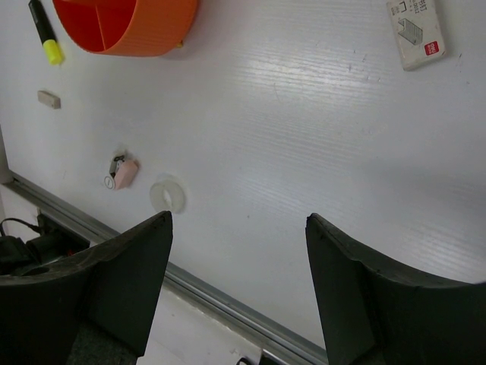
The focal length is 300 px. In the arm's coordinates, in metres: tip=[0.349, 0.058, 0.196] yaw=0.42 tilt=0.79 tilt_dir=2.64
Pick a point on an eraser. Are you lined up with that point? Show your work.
Eraser: pixel (418, 32)
Going straight down, the gripper lands at: (339, 159)
Error right in the image ≈ 0.057 m
Error up in the image ≈ 0.107 m
Image right, in the arm's axes = (cos(yaw), sin(yaw)) = (cos(0.42), sin(0.42)) = (0.913, 0.408)
Image up, in the arm's axes = (-sin(yaw), cos(yaw)) = (-0.408, 0.913)
Move = error right * image right + error up * image up = 0.057 * (0.913, 0.408) + 0.107 * (-0.408, 0.913) = (0.008, 0.121) m
New position = tip + move = (0.349, 0.058) + (0.008, 0.121) = (0.357, 0.179) m
Length of the move = sqrt(0.008^2 + 0.121^2) = 0.121 m
Lined up (within 0.02 m)? 0.121 >= 0.02, so no
